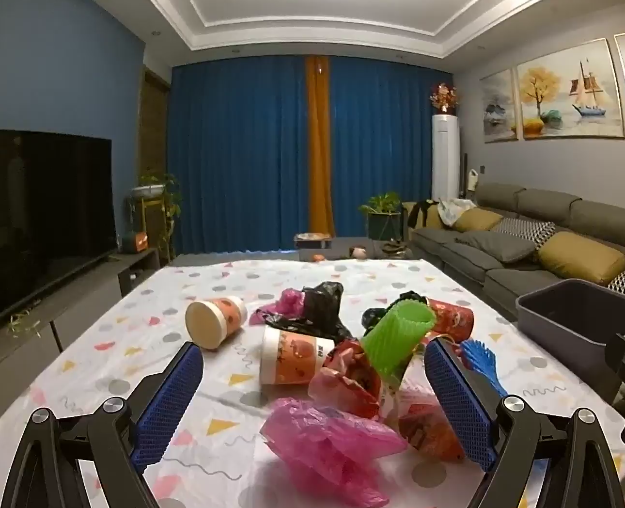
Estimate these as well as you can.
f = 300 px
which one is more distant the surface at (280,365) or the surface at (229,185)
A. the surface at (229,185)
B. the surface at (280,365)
A.
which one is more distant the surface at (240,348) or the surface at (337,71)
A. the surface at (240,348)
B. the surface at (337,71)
B.
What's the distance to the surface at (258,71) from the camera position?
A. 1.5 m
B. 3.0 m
B.
